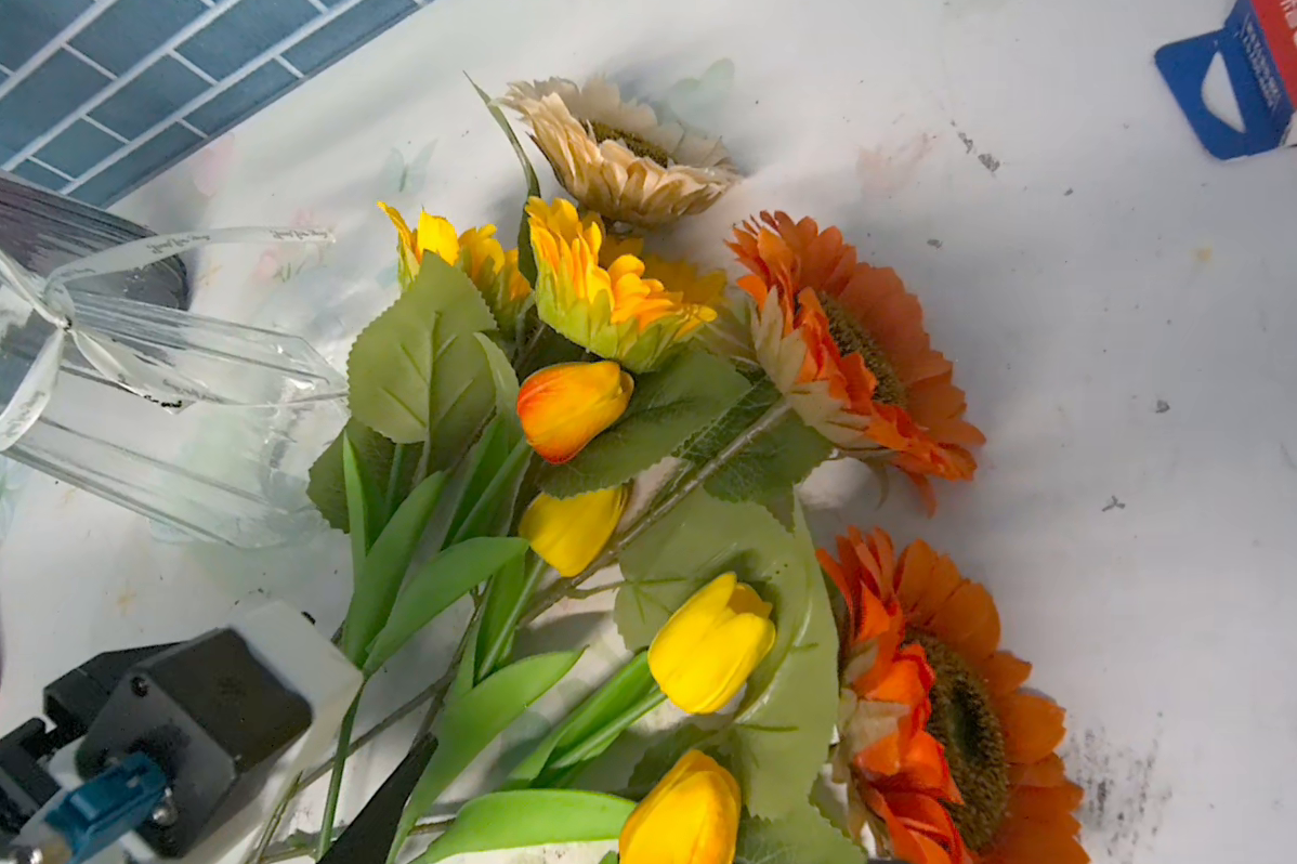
The true length of the orange tulip near column 572, row 396, not its pixel size, is 4.2 centimetres.
The breadth of the orange tulip near column 572, row 396 is about 3.0 centimetres.
The scene depth at the orange tulip near column 572, row 396 is 27.0 centimetres.
